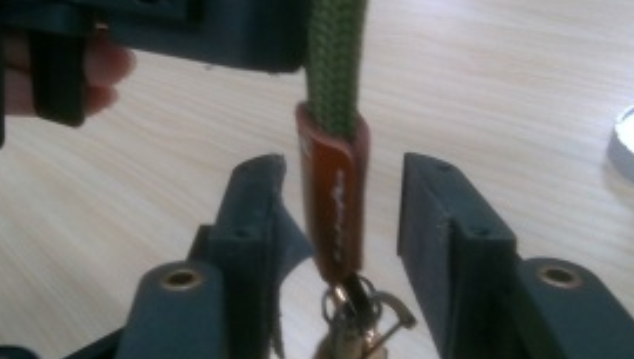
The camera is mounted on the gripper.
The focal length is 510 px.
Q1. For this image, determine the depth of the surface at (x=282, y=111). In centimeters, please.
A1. 35 centimeters

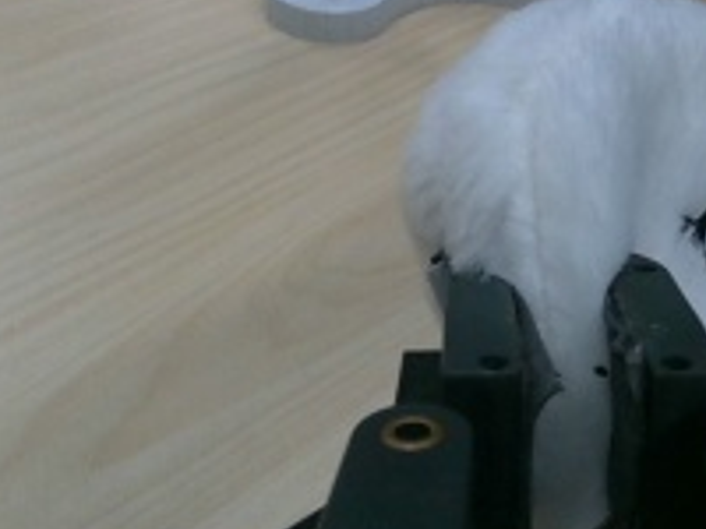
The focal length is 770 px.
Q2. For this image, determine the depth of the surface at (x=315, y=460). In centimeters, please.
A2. 21 centimeters

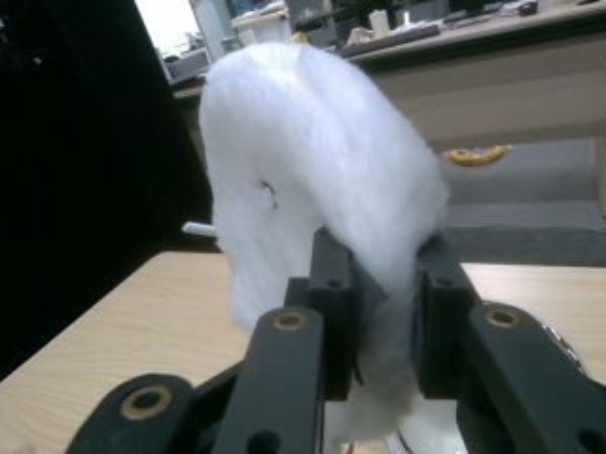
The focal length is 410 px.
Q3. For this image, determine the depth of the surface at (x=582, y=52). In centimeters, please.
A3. 123 centimeters

